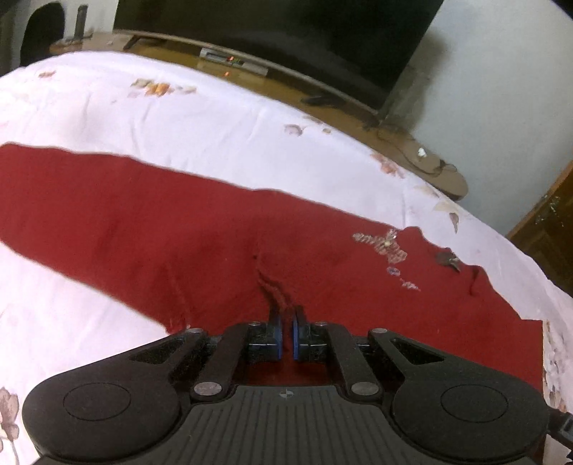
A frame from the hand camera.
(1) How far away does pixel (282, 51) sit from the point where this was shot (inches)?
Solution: 27.5 inches
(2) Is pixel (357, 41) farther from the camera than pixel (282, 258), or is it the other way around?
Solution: Pixel (357, 41)
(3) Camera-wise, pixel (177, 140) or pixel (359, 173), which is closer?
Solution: Pixel (177, 140)
